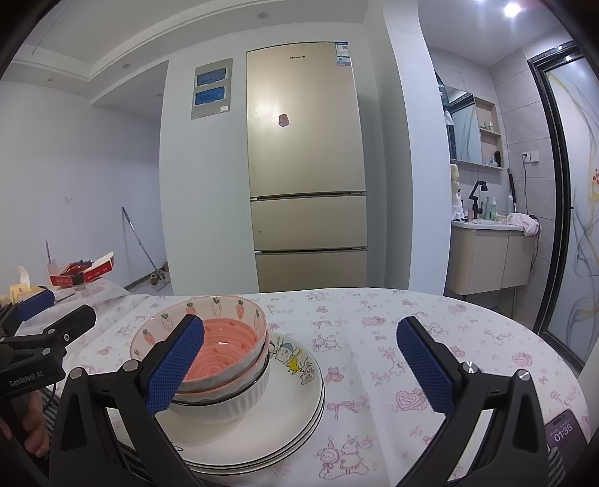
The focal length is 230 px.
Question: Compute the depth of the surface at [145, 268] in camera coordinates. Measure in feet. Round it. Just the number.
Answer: 9

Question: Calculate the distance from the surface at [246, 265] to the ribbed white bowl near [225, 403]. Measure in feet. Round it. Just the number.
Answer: 5

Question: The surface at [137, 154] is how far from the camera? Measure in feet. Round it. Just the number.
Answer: 8

